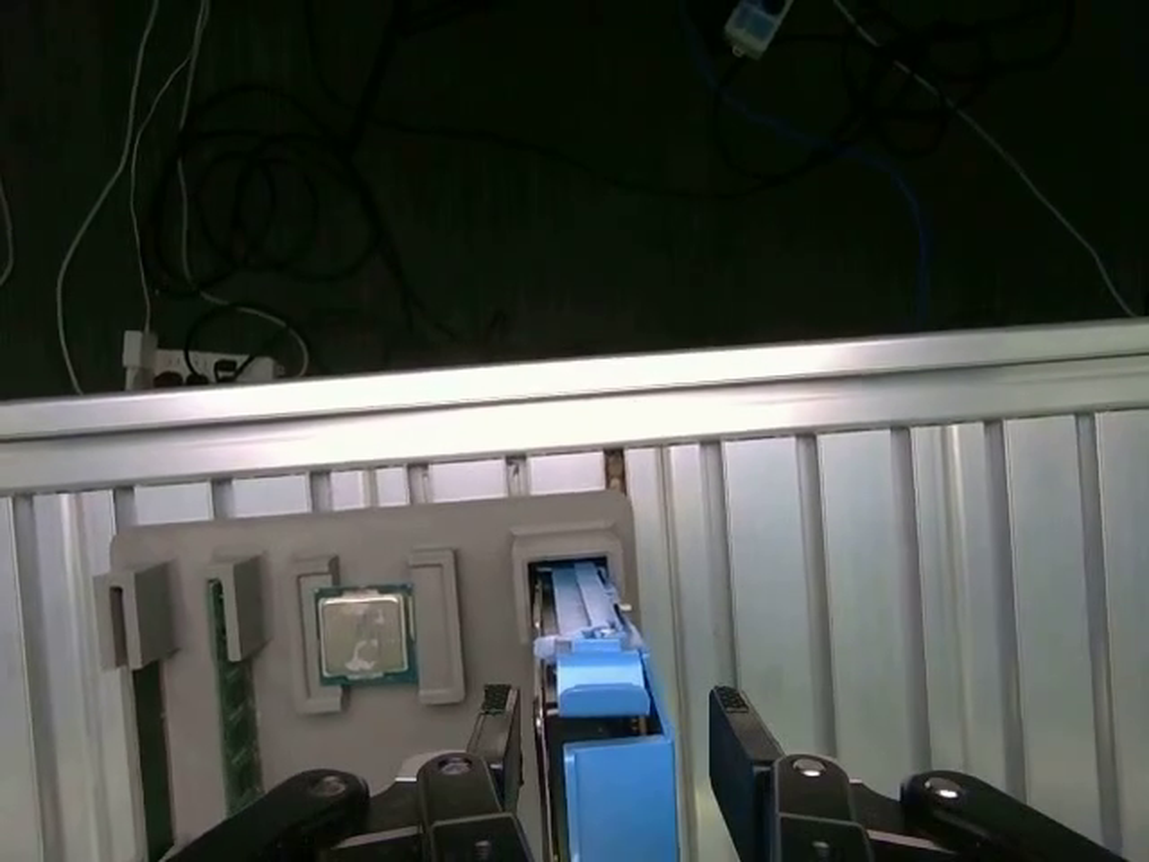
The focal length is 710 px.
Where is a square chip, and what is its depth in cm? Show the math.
Pixel: (363, 633)
Edge pixels: (317, 637), (414, 632)
Size in the image = √((414 − 317)² + (637 − 632)²) = 97 px
Real size ≈ 3.6 cm
Distance = focal length × real size / size in the image = 710 × 3.6 / 97 = 26.4 cm
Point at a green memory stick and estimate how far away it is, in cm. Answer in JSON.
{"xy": [227, 690], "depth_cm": 25.8}
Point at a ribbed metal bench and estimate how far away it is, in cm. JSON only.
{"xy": [862, 541], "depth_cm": 29.3}
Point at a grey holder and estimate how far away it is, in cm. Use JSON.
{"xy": [471, 541], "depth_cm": 28.1}
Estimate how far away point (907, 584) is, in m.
0.29
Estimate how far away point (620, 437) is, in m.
0.29
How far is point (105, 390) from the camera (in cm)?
111.2
